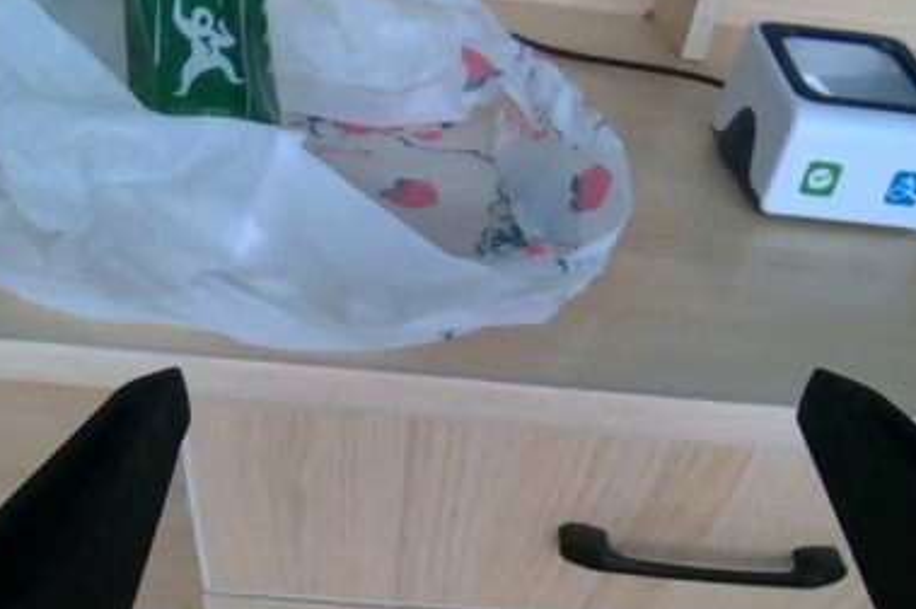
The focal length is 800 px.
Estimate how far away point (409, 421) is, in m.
0.301
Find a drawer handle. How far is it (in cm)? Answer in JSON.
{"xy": [815, 571], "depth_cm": 34.4}
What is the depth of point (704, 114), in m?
0.493
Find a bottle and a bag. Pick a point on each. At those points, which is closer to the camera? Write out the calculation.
Bottle: pixel (196, 25), depth ≈ 32.0 cm
Bag: pixel (218, 192), depth ≈ 21.2 cm
Depths: 21.2 < 32.0
Closer to the camera: bag
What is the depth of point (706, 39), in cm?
57.1
